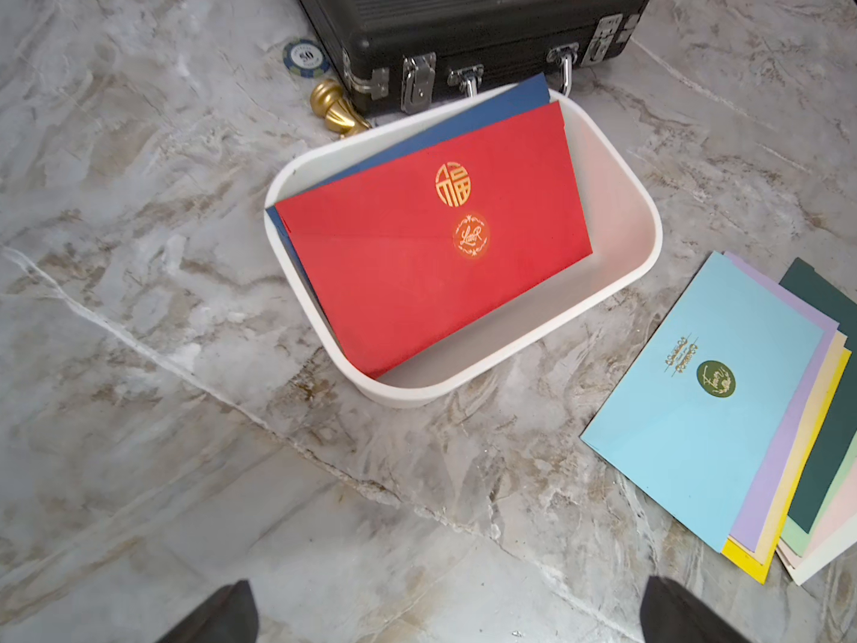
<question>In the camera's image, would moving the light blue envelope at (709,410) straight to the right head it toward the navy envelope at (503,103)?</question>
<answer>No.</answer>
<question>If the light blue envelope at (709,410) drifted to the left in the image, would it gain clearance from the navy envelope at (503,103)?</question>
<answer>No.</answer>
